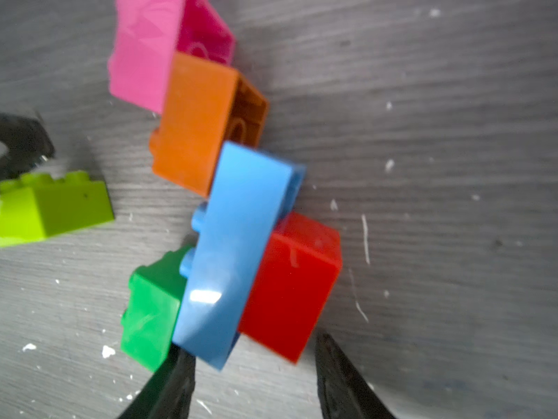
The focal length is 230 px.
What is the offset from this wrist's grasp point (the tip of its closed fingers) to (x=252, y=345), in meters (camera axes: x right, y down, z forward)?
(-0.005, 0.005, 0.009)

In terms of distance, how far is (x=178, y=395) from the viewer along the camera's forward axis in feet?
0.217

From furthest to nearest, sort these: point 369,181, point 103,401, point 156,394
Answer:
point 103,401 > point 369,181 > point 156,394

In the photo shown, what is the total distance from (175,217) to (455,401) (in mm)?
125

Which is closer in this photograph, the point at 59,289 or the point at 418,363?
the point at 418,363

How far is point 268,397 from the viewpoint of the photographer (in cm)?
10.6

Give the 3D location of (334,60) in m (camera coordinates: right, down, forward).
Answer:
(0.017, -0.044, 0.077)

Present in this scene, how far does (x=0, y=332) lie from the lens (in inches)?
6.16

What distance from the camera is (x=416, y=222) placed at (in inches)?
3.15

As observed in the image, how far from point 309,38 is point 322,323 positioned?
0.313ft

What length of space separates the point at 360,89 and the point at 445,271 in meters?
0.061

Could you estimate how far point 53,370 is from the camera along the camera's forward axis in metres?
0.147

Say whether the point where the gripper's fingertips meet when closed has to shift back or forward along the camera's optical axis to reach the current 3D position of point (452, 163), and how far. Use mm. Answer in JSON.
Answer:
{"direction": "back", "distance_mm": 20}

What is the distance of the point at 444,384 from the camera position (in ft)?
0.283

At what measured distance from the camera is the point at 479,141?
0.073 metres

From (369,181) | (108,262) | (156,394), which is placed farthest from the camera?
(108,262)

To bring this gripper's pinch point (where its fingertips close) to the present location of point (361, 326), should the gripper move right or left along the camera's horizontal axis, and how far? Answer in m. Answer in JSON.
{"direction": "right", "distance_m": 0.037}

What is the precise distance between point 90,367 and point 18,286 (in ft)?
0.232

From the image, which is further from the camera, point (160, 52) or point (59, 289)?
point (59, 289)

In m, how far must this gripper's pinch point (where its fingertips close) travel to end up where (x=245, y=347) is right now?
0.015

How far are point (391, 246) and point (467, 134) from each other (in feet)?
0.123

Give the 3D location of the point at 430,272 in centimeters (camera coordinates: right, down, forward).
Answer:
(5.0, 2.0, 8.2)

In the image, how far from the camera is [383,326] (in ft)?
0.289

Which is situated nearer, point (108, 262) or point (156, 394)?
point (156, 394)

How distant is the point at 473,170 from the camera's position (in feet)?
0.243

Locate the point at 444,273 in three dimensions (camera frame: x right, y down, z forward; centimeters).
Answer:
(5.3, 2.0, 8.1)
